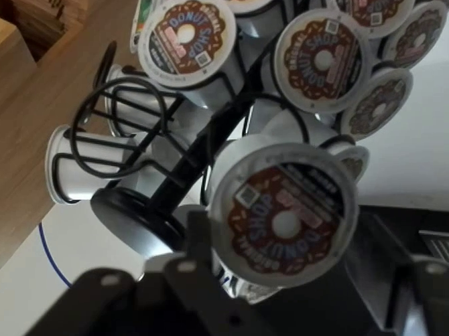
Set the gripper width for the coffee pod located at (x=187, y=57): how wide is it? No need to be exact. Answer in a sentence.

A grasp on the coffee pod located at (x=187, y=57) requires a jaw opening of about 0.05 m.

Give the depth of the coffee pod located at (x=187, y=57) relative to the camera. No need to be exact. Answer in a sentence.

The coffee pod located at (x=187, y=57) appears at a camera distance of 0.23 m.

